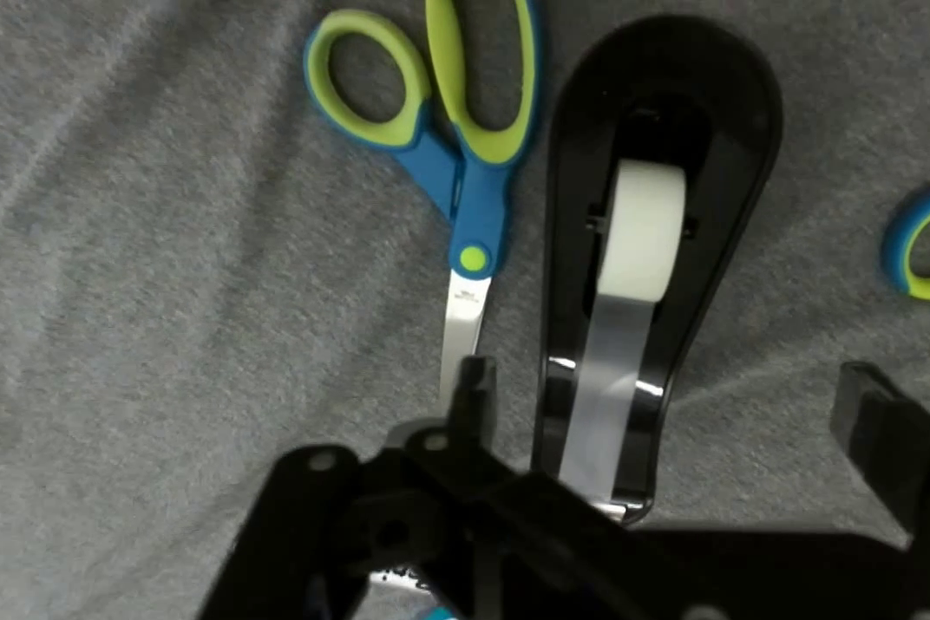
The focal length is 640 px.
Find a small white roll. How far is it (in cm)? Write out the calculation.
Pixel: (651, 185)
Edges: (632, 299), (655, 163)
Size in the image = sqrt((655 - 632)^2 + (299 - 163)^2) = 138 px
True size ≈ 4.1 cm
Distance from the camera = focal length * true size / size in the image = 640 * 4.1 / 138 = 19.0 cm
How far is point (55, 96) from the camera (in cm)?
24.2
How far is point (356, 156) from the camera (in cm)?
24.4
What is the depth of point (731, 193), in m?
0.183
